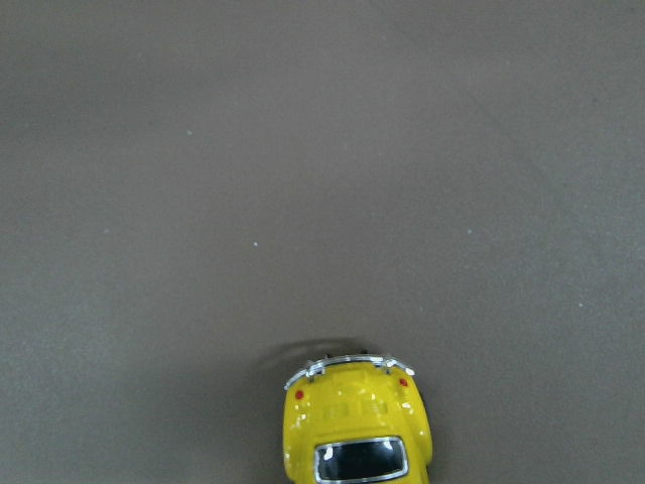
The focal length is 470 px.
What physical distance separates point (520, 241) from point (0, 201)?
7.20 inches

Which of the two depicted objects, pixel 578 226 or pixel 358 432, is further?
pixel 578 226

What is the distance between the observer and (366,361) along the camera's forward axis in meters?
0.152

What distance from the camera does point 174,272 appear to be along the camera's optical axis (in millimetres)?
165

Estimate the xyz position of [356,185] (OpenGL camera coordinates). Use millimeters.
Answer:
(12, 19, -161)

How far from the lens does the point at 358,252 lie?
163mm

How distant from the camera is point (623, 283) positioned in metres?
0.163

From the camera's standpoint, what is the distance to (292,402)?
0.146m

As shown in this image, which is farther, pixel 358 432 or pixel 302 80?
pixel 302 80

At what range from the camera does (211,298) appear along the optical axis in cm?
16.5

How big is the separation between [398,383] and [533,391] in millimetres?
56

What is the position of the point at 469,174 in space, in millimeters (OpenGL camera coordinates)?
(50, 23, -160)

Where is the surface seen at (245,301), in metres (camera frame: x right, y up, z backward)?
(-0.027, -0.022, -0.165)

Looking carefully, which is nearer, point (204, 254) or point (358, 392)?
point (358, 392)

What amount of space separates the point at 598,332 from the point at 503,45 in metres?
0.105

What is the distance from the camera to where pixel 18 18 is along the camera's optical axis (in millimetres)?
157

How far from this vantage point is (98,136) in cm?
16.0

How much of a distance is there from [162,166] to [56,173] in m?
0.037

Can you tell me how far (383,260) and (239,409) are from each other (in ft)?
0.246

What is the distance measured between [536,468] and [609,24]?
157 mm

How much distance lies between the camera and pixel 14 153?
0.161 metres
